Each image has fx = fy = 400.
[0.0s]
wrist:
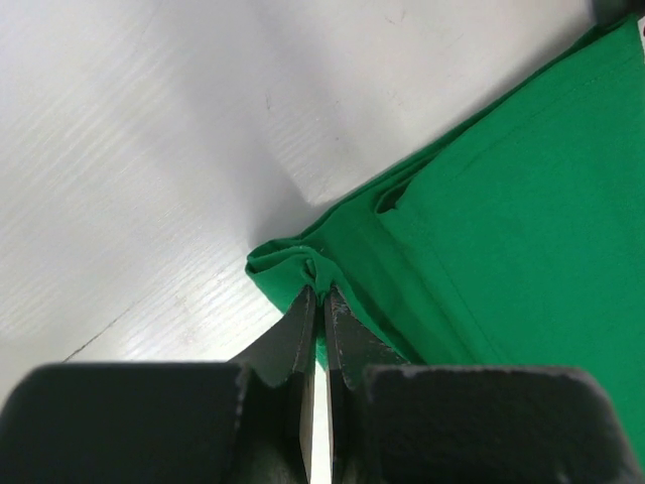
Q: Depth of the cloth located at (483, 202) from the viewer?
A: 19.8 centimetres
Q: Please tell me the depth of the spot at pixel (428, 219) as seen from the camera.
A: 19.6 centimetres
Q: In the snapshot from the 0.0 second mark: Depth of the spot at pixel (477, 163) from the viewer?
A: 18.8 centimetres
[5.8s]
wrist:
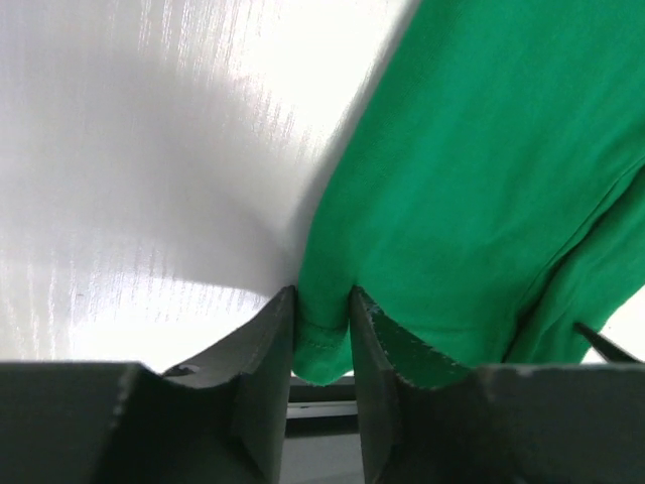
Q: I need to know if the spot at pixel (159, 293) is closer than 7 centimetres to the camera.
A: nope
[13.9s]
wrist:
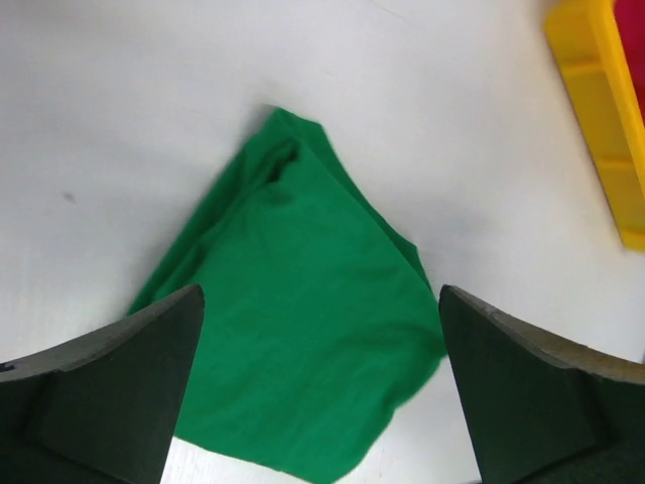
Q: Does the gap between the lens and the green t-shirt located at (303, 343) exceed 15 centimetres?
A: yep
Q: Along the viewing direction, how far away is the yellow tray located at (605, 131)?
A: 40.0 centimetres
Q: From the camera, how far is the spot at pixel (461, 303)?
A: 12.6 centimetres
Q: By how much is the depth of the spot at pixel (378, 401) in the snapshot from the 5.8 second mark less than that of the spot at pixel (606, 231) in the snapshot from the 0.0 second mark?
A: 14.5 centimetres
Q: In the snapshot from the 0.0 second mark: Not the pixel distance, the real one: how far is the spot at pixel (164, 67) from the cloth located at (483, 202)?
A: 15.8 centimetres
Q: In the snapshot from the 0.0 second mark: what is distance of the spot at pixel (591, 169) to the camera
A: 19.7 centimetres
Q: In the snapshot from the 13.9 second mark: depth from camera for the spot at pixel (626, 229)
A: 49.2 centimetres
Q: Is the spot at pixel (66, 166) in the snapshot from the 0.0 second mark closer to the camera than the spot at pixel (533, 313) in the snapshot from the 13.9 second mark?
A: yep
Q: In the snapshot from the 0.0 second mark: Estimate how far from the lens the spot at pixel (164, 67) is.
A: 15.5 centimetres
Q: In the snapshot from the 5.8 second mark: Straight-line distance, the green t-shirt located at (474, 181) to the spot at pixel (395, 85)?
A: 5.5 centimetres
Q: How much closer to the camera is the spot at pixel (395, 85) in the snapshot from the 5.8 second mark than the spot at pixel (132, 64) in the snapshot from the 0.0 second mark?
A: 3.4 centimetres
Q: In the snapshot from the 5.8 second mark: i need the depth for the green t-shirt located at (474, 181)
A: 15.3 centimetres
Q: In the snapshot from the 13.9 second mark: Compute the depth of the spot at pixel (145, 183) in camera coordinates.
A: 23.8 centimetres
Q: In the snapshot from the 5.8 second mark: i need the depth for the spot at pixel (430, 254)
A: 16.1 centimetres
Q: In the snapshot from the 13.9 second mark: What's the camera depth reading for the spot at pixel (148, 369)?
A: 10.3 centimetres
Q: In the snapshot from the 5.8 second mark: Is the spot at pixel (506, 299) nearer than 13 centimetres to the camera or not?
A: nope
